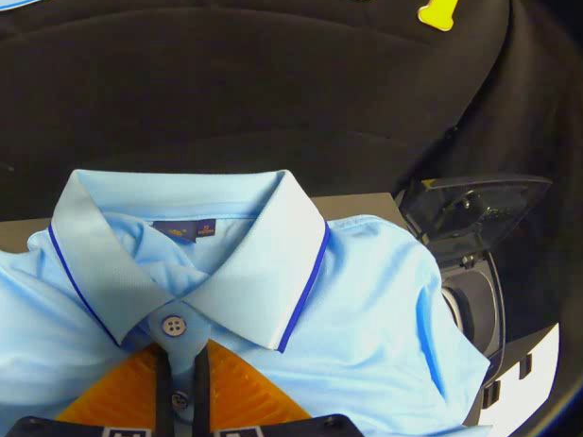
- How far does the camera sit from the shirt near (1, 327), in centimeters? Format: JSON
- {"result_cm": 9.5}
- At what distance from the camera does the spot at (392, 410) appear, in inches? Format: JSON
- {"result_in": 5.2}
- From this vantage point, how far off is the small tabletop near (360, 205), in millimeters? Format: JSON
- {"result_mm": 237}
